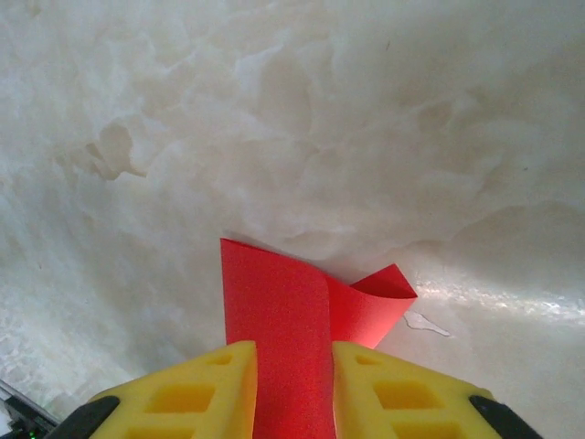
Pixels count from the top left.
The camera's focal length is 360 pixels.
In terms of depth, which comes first from the camera: pixel (62, 21) or pixel (434, 262)? pixel (434, 262)
From the camera's point of view, is pixel (126, 334) or the sheet at (275, 293) farther away? pixel (126, 334)
Please compute the straight-line distance between the sheet at (275, 293) and pixel (434, 262). 2.6 inches
I'm checking: pixel (455, 48) further than 2.2 inches from the camera? (yes/no) yes
Depth estimate for pixel (136, 98), please. 6.2 inches
What is the distance between the camera and pixel (566, 237)? 3.6 inches
If I drew a straight line from pixel (223, 284) to pixel (136, 98), how long would it be? 3.6 inches
At what distance from the camera does pixel (223, 284) appear? 6.6 inches
